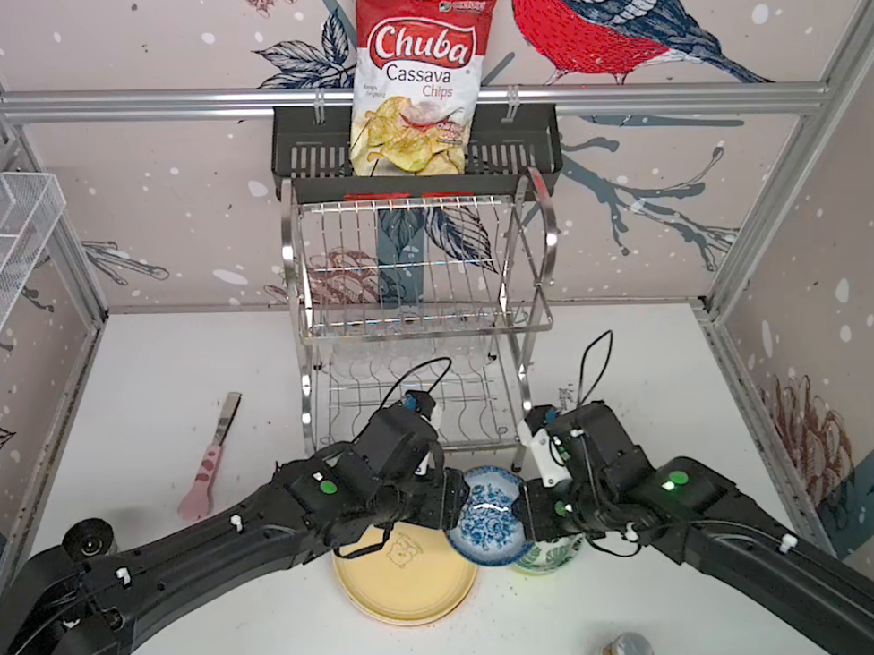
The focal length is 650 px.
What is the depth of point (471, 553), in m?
0.79
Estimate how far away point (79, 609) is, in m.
0.47
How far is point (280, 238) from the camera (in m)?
0.76
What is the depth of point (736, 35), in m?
0.90
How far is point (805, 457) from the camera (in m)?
1.03
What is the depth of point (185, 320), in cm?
123.8
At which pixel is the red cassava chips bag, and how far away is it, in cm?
(418, 50), 84.3 cm
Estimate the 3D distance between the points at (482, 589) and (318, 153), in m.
0.66
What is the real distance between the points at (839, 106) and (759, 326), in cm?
37.4
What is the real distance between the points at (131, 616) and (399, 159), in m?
0.66
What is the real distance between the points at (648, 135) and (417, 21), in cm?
42.0
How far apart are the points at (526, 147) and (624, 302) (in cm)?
46.0
